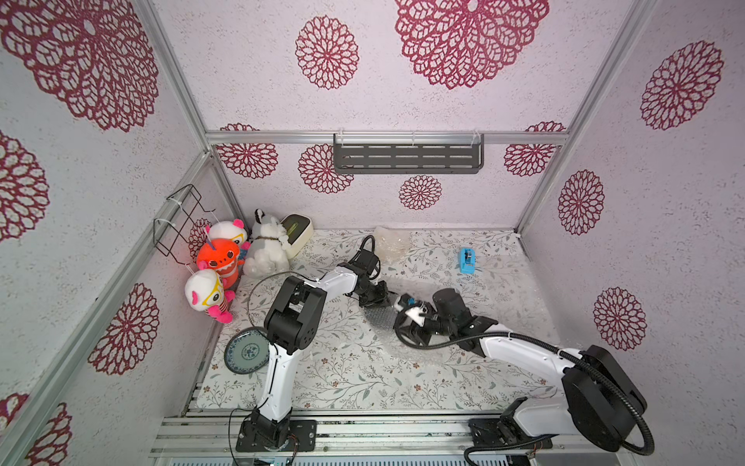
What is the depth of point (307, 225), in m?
1.17
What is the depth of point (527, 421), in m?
0.62
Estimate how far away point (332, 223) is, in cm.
126.6
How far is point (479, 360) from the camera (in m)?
0.89
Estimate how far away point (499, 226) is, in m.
1.29
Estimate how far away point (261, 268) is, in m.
0.98
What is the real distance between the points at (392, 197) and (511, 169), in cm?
45.2
